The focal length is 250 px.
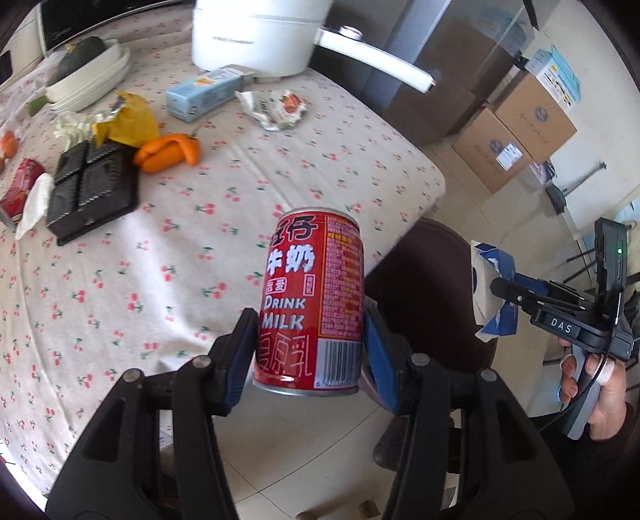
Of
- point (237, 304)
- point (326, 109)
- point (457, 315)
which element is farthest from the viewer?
point (457, 315)

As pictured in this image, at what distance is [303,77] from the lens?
0.358 m

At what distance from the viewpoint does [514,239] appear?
2.877ft

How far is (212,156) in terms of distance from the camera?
0.228m

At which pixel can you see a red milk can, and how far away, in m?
(314, 300), 0.095 m

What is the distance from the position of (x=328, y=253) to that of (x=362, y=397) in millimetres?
497

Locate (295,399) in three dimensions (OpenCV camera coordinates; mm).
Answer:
(-29, 297, 435)

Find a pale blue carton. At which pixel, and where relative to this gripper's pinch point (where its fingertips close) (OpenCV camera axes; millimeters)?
[204,94], offset (-123, -219, 96)

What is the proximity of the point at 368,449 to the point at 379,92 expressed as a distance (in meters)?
0.803

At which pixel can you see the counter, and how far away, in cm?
[120, 300], 15.8 cm

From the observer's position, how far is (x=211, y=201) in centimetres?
20.4

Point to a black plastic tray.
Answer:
(94, 188)

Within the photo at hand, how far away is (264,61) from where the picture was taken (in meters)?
0.282

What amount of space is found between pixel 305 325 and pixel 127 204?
0.193 meters

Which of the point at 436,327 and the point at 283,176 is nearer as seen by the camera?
the point at 283,176

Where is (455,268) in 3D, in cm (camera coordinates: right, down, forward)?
(23.2, 2.6, 34.5)

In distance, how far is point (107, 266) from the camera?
6.47 inches

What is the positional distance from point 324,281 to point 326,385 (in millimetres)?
42

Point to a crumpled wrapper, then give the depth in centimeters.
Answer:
[274, 108], 28.1 centimeters

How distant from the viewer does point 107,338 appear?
0.465 ft

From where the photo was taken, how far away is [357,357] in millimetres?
98

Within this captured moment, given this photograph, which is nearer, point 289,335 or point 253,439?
point 289,335
